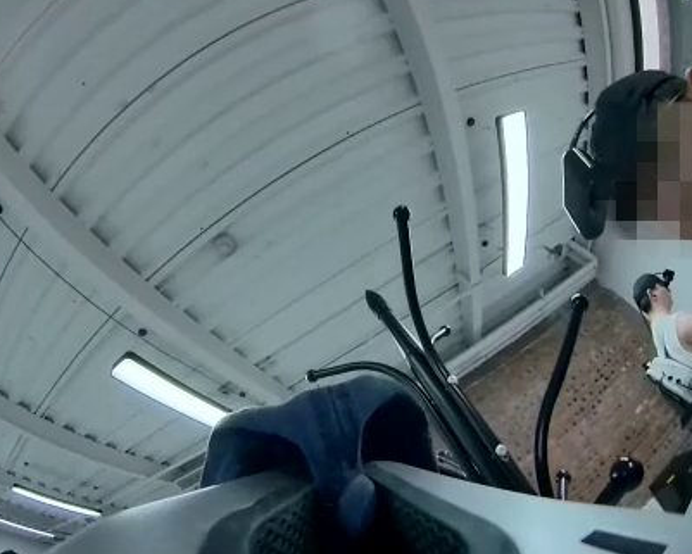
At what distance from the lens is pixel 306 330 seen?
1937 mm

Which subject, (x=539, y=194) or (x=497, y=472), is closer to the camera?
(x=497, y=472)

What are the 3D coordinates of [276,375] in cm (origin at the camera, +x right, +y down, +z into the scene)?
(-59.6, 82.3, 206.5)

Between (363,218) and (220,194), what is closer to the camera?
(220,194)

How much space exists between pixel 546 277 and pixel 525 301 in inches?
15.57

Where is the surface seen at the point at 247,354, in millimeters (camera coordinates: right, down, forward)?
(-751, 568, 1838)

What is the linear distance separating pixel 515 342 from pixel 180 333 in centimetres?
311.8

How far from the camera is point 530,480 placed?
1.537 m

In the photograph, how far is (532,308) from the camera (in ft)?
7.634

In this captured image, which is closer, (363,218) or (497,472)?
(497,472)

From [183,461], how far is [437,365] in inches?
120.11

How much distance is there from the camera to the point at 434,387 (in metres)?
0.276

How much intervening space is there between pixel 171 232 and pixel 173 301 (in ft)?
1.428

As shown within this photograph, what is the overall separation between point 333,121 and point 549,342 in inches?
113.96

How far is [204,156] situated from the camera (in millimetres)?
1166

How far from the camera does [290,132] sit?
1.266m

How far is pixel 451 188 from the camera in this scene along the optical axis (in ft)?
5.295

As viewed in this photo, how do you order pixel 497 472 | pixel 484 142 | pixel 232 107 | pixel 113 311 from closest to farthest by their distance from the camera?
1. pixel 497 472
2. pixel 232 107
3. pixel 113 311
4. pixel 484 142

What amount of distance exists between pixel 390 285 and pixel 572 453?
2250 mm

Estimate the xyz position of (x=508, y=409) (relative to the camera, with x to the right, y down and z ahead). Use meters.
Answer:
(1.611, 1.235, 2.077)

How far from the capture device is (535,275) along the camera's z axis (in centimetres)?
266.4

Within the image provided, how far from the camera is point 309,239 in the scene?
1.592 m

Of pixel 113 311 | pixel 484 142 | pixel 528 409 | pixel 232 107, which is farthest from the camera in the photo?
pixel 528 409
